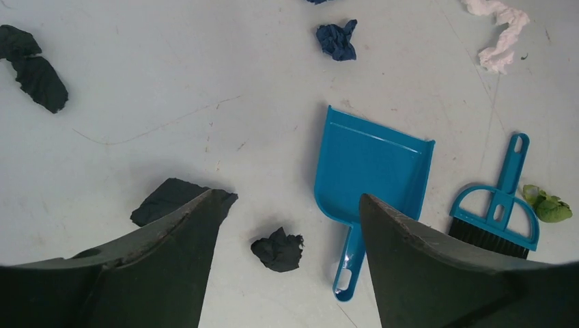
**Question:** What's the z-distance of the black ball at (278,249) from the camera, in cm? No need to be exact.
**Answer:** It's roughly 27 cm from the lens.

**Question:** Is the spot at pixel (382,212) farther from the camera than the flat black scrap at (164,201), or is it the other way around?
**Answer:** That would be the flat black scrap at (164,201).

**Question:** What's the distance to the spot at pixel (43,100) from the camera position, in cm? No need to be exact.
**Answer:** The depth is 27 cm.

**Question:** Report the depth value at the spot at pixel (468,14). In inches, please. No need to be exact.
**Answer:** Roughly 14 in from the viewpoint.

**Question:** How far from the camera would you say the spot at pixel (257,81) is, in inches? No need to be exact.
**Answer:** It's about 12 in away.

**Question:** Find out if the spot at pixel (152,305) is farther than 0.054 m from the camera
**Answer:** yes

